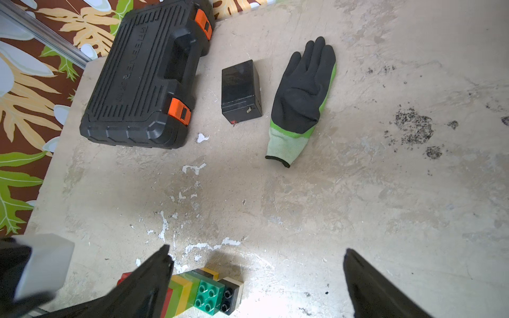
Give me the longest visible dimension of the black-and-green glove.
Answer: Around 24.2 cm, longest side.
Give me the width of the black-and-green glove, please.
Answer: roughly 9.6 cm
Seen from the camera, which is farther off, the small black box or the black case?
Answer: I think the black case.
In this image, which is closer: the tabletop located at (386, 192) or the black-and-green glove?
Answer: The closer one is the tabletop.
